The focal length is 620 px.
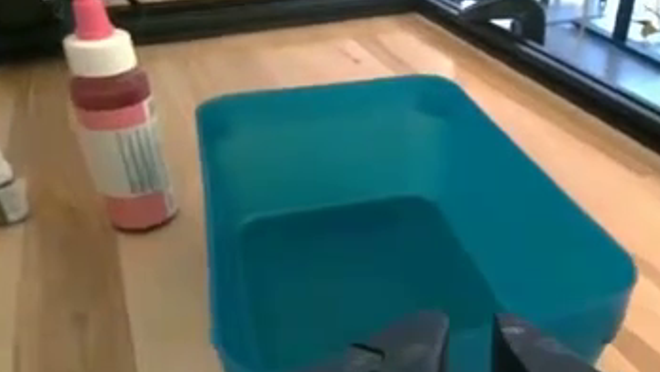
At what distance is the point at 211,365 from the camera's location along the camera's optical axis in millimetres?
247

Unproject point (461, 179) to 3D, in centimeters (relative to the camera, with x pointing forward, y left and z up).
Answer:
(32.0, -7.0, 0.3)

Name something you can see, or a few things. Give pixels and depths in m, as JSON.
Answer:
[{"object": "teal box", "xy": [404, 249], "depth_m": 0.306}]

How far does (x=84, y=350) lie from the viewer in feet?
0.850

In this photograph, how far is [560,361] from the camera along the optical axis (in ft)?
0.260

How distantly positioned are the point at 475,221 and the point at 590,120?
17.5 centimetres

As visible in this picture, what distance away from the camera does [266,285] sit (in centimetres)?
28.7

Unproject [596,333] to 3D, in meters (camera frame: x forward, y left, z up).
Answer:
(0.186, -0.086, -0.047)

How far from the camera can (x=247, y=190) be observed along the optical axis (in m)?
0.329

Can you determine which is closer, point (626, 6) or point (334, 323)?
point (334, 323)

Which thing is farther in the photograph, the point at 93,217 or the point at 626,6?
the point at 626,6

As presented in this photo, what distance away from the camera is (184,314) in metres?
0.273

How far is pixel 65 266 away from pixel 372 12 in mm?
436

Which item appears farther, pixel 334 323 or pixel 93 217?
pixel 93 217

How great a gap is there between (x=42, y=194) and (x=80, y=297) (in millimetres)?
101

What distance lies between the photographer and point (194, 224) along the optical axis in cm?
33.2

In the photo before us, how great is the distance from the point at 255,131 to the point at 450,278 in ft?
0.402

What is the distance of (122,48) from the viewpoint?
0.293 m
